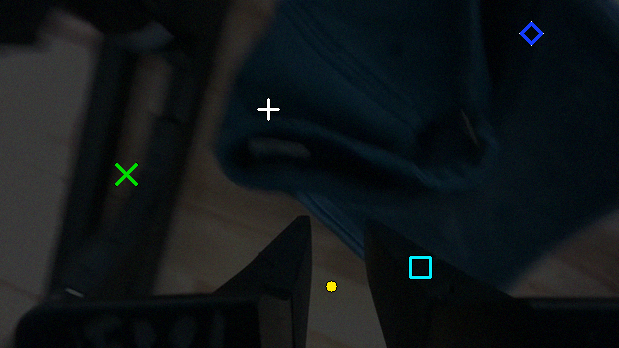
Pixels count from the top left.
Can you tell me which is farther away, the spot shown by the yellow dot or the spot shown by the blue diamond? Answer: spot shown by the yellow dot
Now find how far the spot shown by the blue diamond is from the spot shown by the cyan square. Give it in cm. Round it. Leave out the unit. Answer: 16
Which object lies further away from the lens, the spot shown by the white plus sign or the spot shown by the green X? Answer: spot shown by the green X
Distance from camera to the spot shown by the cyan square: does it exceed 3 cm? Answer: yep
